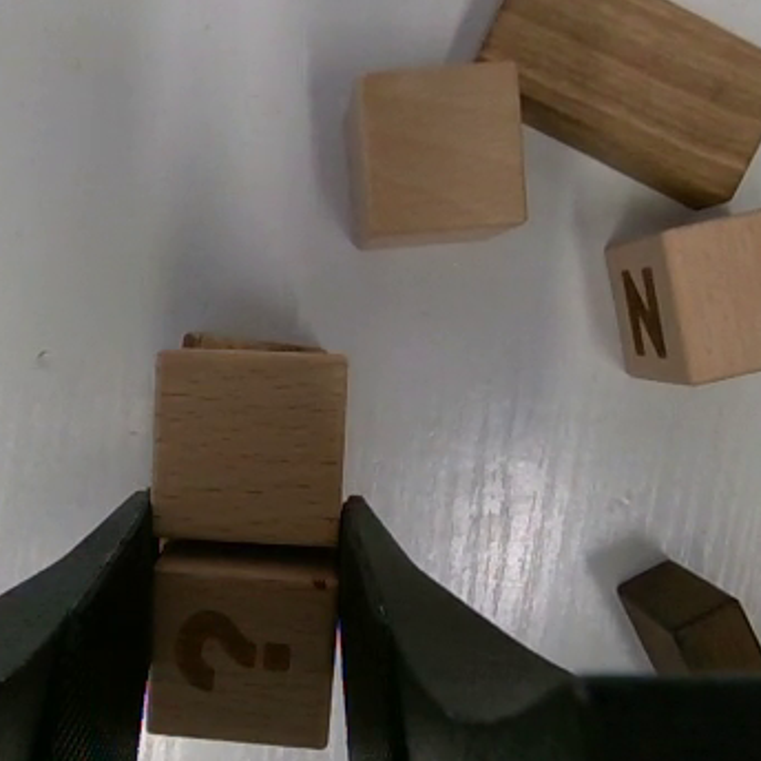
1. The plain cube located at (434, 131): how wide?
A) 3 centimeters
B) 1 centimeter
A)
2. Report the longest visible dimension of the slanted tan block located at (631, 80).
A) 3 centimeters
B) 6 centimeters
B)
